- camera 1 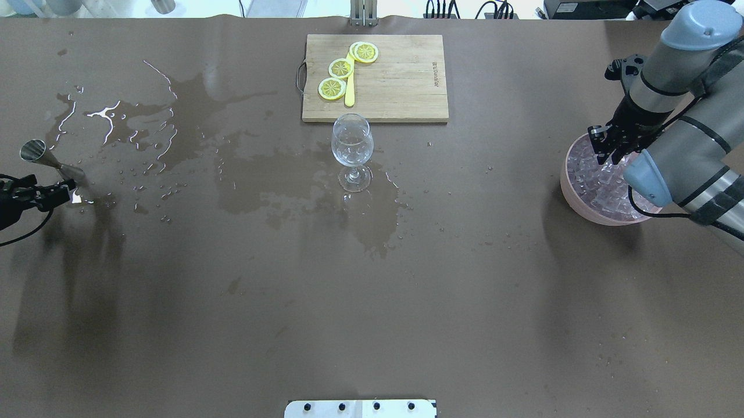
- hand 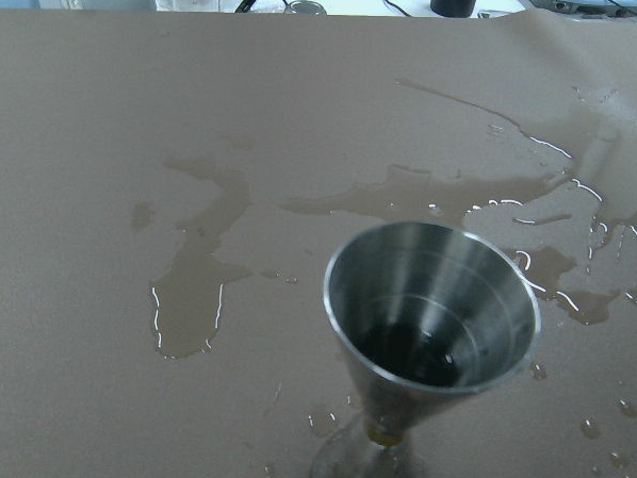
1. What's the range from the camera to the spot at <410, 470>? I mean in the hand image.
20 cm
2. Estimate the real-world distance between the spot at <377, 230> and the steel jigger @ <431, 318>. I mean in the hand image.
3 cm
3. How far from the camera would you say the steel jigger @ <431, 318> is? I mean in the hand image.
14 cm
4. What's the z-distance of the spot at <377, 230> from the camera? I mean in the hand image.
12 cm
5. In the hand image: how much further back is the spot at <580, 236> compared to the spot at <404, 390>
20 cm
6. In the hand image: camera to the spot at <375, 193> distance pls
31 cm
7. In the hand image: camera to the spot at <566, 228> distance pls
30 cm
